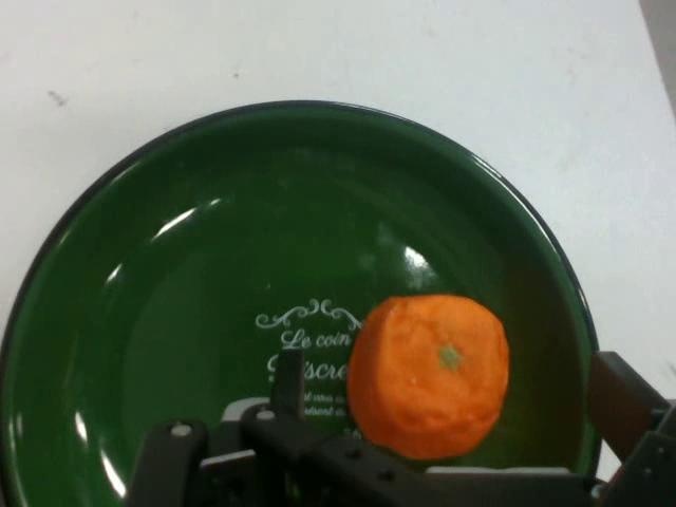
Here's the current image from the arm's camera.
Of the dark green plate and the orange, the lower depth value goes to the orange.
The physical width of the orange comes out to 6.2 cm.
